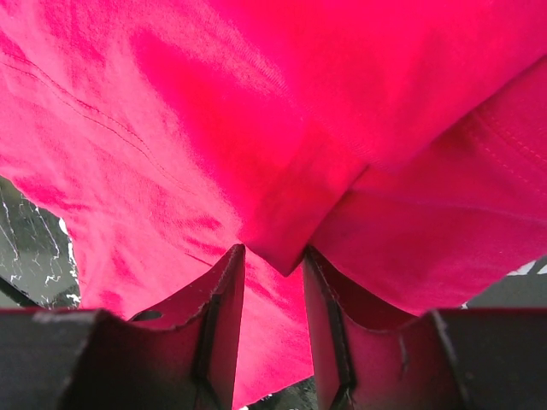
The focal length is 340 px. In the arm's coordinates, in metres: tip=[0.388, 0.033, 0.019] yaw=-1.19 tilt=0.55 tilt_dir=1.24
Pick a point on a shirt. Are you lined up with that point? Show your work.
Shirt: pixel (283, 231)
Spot straight below the gripper: (272, 252)
Offset right in the image ≈ 0.008 m
Offset up in the image ≈ 0.017 m
Image right, in the arm's axes = (cos(yaw), sin(yaw)) = (cos(-1.19), sin(-1.19)) = (0.372, -0.928)
Image up, in the arm's axes = (-sin(yaw), cos(yaw)) = (0.928, 0.372)
Move = offset right * image right + offset up * image up = 0.008 * (0.372, -0.928) + 0.017 * (0.928, 0.372) = (0.019, -0.001) m
New position = tip + move = (0.388, 0.033) + (0.019, -0.001) = (0.407, 0.032) m
Length of the move = sqrt(0.019^2 + (-0.001)^2) = 0.019 m
Lined up (within 0.02 m)? 0.019 < 0.02, so yes
